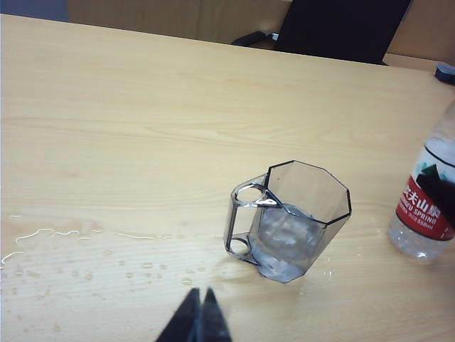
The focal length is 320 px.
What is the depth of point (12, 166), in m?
0.37
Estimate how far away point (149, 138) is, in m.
0.46
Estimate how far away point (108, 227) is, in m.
0.33
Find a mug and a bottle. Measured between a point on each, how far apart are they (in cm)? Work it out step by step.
Mug: at (291, 221), depth ≈ 26.2 cm
Bottle: at (423, 214), depth ≈ 35.8 cm
Gap across the image ≈ 16.2 cm
Depth gap = 35.8 − 26.2 = 9.6 cm
Distance = √(gap across the image² + depth gap²) = √(16.2² + 9.6²) = 18.8 cm
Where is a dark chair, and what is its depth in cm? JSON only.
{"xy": [341, 28], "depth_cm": 137.1}
